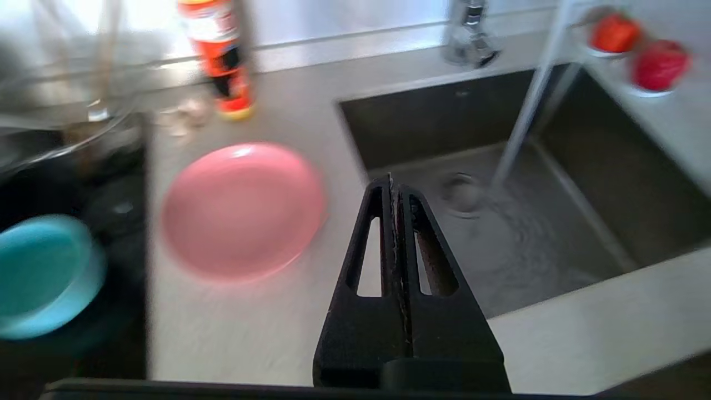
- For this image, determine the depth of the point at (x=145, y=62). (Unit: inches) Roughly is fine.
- 22 inches.
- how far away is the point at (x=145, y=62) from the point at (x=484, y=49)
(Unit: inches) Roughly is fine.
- 22 inches.
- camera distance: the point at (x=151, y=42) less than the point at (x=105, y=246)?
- No.
